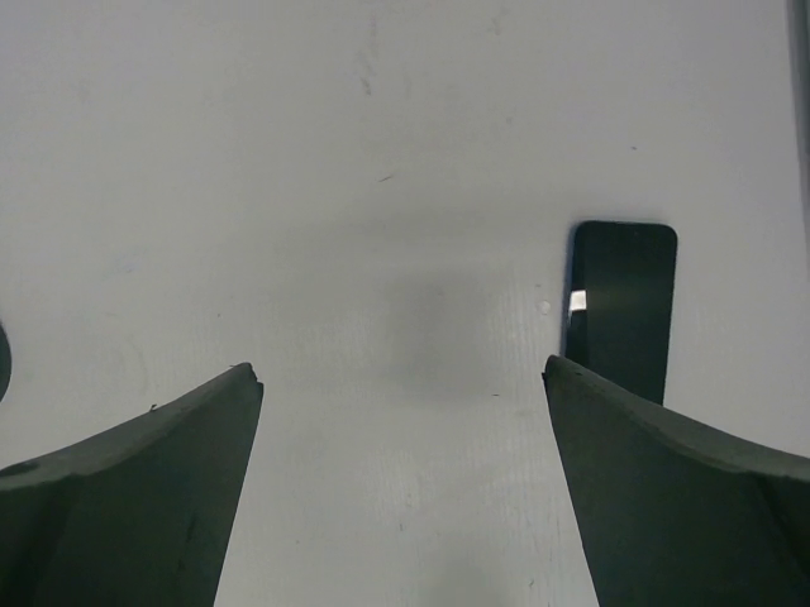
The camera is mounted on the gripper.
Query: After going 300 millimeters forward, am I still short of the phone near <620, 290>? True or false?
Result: False.
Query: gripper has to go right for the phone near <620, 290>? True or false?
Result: True.
